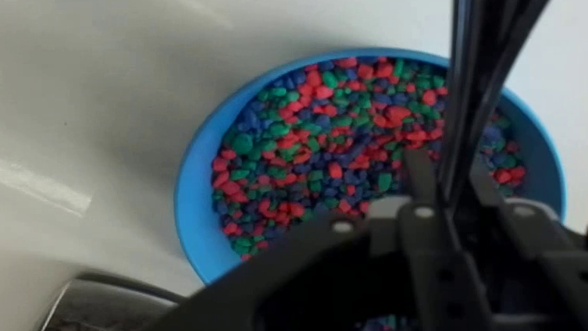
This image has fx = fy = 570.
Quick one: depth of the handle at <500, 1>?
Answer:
approximately 0.107 meters
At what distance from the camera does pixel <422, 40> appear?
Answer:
approximately 0.272 meters
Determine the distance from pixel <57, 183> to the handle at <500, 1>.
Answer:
approximately 0.296 meters
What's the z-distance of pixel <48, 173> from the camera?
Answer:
approximately 0.337 meters
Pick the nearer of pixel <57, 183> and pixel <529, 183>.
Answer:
pixel <529, 183>
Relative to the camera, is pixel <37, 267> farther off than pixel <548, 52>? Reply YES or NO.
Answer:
YES
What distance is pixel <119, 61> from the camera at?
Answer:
approximately 0.292 meters
